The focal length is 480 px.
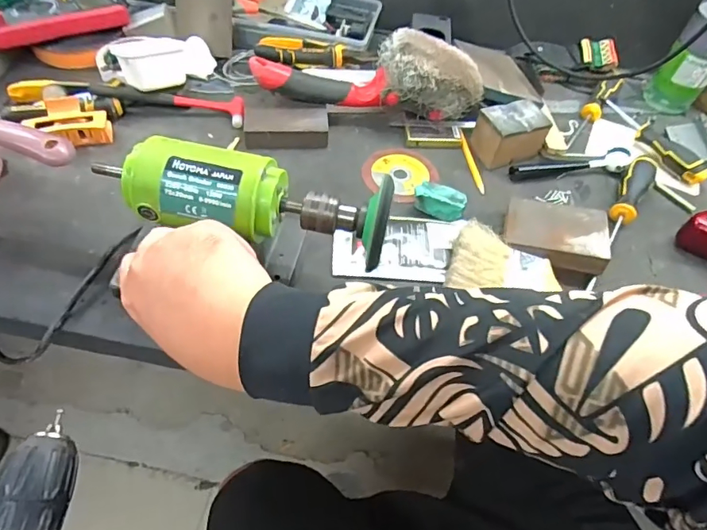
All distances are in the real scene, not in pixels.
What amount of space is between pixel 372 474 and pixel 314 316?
922 millimetres

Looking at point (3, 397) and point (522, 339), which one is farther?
point (3, 397)

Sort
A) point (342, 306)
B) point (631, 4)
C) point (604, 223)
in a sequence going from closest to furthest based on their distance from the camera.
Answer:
point (342, 306)
point (604, 223)
point (631, 4)

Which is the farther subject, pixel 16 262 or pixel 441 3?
pixel 441 3

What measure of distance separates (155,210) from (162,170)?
33mm

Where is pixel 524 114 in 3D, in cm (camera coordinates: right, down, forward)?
(20.4, -17.9, 57.1)

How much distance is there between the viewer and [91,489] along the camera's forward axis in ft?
3.315

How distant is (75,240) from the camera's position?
1.556 ft

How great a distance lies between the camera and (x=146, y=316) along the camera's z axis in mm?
309

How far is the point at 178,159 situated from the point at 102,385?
94.6 cm

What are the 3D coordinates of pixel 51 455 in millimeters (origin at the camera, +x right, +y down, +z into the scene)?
(-157, 99, 249)

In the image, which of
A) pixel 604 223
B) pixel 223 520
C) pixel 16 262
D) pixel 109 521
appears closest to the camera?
pixel 16 262

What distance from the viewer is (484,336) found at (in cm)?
22.1

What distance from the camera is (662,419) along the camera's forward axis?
0.626 ft

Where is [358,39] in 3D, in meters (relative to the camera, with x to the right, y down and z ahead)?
(0.007, -0.318, 0.674)

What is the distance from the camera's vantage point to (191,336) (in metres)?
0.283

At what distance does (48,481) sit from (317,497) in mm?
455

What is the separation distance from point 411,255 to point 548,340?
28.4cm

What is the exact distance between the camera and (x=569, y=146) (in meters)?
0.623

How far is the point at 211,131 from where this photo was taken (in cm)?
58.9

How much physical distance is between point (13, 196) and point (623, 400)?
56.5cm

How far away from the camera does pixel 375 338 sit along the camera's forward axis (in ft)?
0.781

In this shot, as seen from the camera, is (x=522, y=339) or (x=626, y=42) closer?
(x=522, y=339)
